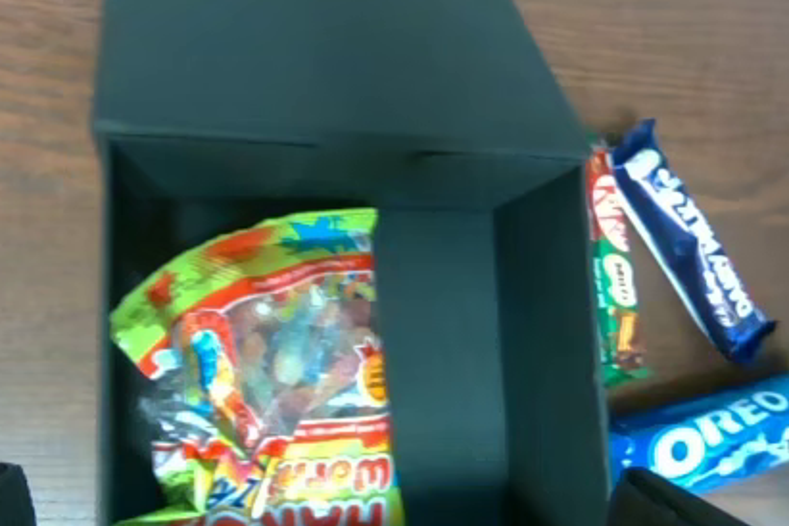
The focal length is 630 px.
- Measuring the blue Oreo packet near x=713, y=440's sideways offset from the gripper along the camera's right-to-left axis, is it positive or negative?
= negative
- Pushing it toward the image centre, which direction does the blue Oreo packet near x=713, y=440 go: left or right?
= left
